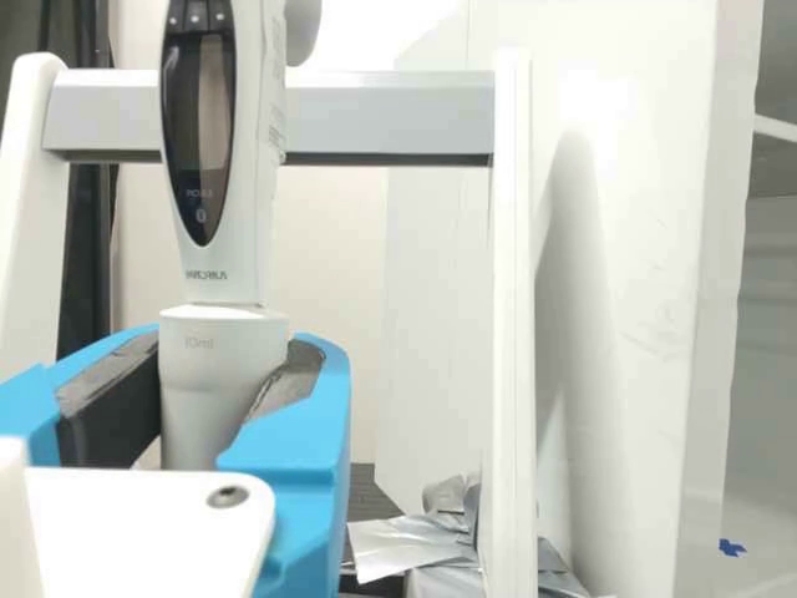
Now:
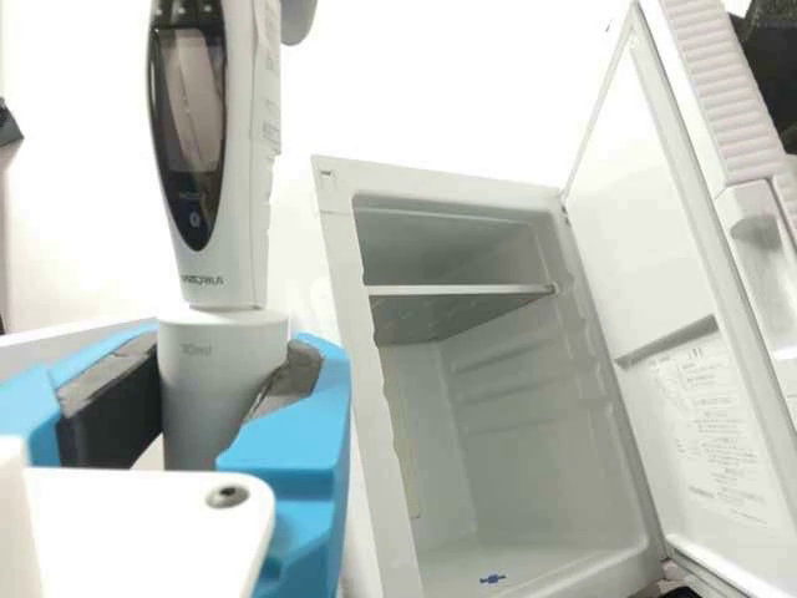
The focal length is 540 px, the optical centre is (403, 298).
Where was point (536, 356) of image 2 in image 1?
out of view
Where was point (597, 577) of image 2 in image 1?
out of view
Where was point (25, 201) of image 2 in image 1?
out of view
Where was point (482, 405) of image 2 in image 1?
hidden
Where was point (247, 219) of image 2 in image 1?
moved
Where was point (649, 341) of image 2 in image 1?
out of view
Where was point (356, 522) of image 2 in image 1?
[642, 484]
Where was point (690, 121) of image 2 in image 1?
out of view
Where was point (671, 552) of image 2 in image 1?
out of view
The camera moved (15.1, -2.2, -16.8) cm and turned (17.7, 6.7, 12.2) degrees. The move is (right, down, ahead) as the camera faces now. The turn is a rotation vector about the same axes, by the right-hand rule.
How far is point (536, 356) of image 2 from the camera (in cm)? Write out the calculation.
In image 1: out of view, so can't triangulate
Depth by eye ≈ 65.3 cm
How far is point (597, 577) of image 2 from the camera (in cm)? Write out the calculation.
In image 1: out of view, so can't triangulate
Depth by eye ≈ 49.6 cm
